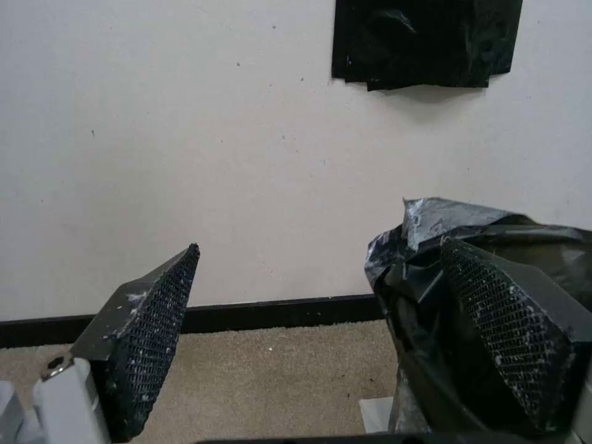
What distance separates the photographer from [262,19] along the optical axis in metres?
0.44

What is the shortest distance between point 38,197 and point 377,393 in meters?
0.67

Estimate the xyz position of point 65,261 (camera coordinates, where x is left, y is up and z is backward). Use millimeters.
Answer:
(447, -53, -579)

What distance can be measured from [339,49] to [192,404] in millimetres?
537

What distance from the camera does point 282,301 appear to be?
26.14 inches

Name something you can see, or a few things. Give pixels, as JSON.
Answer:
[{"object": "bag", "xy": [431, 241]}]

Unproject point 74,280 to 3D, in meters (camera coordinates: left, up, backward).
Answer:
(0.443, -0.084, -0.600)

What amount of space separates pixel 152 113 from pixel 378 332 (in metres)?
0.55

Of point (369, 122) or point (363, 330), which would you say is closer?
point (369, 122)

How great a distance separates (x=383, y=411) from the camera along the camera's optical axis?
1.781 ft

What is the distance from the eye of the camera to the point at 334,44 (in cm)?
47.0

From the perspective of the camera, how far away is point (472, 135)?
1.799ft

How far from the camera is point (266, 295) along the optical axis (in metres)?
0.66

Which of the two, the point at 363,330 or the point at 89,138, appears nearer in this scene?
the point at 89,138

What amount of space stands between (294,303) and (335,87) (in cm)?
35.0

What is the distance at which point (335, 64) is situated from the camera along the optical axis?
0.48 metres

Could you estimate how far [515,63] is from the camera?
510mm
